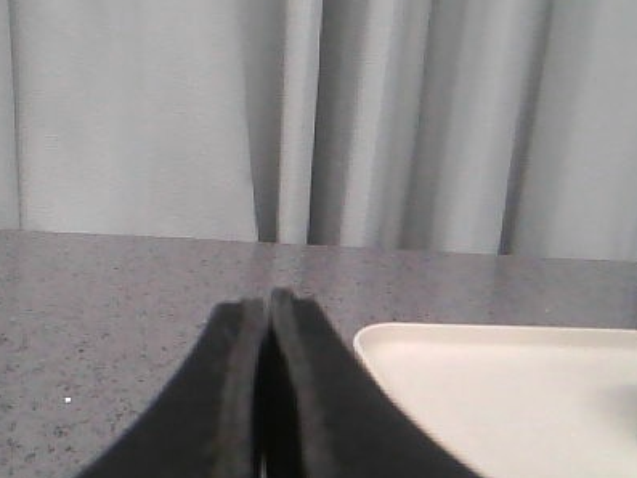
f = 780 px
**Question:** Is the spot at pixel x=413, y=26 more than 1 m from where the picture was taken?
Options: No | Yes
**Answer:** No

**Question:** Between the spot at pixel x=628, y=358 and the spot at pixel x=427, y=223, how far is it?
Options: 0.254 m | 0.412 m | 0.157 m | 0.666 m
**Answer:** 0.254 m

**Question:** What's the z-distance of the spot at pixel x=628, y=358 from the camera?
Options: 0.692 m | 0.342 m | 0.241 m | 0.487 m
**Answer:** 0.487 m

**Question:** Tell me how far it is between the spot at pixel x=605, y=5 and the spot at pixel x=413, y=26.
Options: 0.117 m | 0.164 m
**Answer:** 0.164 m

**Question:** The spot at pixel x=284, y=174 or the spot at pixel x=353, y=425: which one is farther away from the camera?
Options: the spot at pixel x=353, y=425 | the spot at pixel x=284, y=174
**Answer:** the spot at pixel x=284, y=174

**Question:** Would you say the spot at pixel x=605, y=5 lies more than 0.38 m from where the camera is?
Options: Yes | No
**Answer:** Yes

